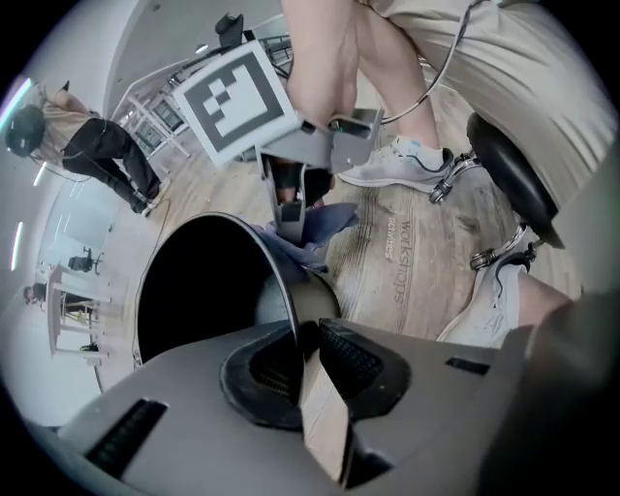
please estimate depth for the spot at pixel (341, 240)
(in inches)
about 13.9 in
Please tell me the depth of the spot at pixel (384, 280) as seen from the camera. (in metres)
about 0.300 m
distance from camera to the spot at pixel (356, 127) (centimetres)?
about 11.4 cm
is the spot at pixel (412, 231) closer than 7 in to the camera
no
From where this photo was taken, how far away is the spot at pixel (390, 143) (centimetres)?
about 29.7 cm
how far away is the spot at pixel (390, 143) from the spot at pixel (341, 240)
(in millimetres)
about 282 mm
